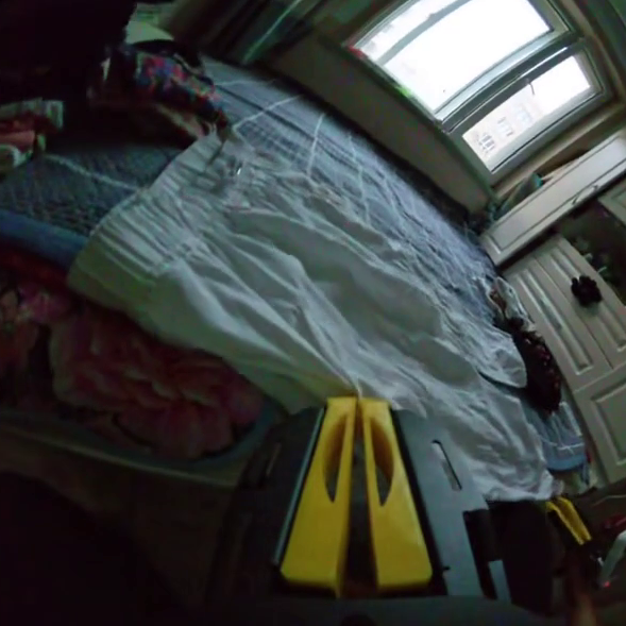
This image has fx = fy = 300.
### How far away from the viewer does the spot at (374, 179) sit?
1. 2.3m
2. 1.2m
2

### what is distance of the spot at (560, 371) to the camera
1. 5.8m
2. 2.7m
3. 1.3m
3

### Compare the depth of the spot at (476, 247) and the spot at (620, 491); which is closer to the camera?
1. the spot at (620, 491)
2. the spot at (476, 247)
1

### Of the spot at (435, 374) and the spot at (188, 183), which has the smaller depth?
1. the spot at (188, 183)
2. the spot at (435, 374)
1

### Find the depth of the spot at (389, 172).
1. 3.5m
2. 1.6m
2

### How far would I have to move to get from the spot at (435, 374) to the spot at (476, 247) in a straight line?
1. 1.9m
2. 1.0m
1

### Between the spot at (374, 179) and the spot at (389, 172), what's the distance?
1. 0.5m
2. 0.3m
1

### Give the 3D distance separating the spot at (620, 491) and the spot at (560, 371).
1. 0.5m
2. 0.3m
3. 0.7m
3

